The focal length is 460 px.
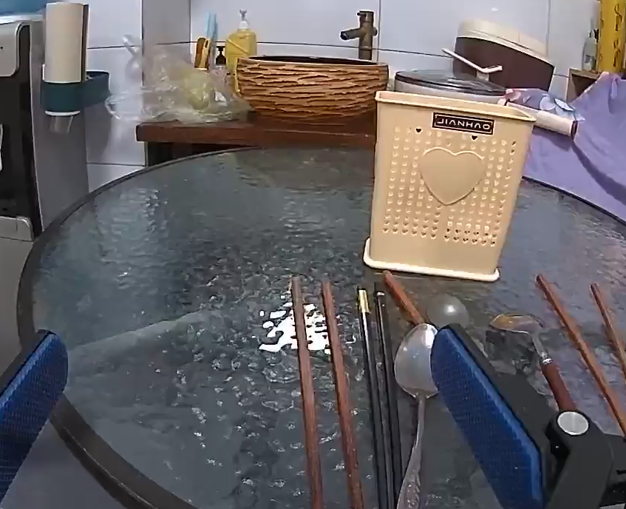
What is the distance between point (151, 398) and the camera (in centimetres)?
25.7

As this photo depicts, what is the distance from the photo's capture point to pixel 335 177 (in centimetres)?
68.0

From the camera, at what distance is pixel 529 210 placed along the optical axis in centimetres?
60.5

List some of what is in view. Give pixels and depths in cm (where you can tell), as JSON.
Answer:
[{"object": "round glass table", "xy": [177, 220]}, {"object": "wooden-handled spoon", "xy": [545, 359], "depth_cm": 28.6}, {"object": "cream perforated utensil holder", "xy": [443, 193], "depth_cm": 38.6}, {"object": "steel spoon", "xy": [415, 362], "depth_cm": 28.0}]

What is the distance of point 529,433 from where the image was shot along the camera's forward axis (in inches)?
2.78

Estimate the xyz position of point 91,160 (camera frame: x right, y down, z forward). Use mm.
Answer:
(-573, -237, 1058)

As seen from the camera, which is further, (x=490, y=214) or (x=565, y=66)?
(x=565, y=66)

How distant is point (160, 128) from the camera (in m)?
0.962

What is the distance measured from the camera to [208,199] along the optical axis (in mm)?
567

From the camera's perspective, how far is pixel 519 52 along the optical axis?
1.070 meters

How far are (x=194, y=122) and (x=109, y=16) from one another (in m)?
0.342

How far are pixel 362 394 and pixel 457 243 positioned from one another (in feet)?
0.625

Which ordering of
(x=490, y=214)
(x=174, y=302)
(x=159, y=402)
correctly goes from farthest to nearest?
(x=490, y=214), (x=174, y=302), (x=159, y=402)

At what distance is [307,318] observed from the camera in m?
0.351

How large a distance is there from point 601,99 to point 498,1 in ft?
1.522

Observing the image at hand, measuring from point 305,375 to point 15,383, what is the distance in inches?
9.03

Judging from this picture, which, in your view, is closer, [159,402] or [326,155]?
[159,402]

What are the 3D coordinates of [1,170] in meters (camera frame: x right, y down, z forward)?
(-0.669, -0.167, 0.799)
